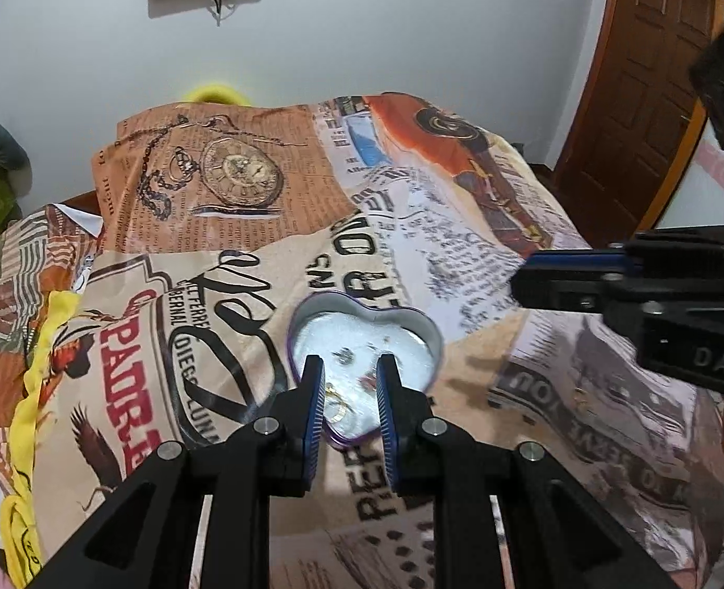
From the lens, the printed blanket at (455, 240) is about 31.3 cm away.
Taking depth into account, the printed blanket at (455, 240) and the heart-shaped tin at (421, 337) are 13.9 cm apart.
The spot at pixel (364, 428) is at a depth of 17.2 cm.
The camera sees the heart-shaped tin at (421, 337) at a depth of 21.6 cm.
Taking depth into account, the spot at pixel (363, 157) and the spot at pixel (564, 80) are 183.3 cm apart.
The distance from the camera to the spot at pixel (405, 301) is 25.8 cm.
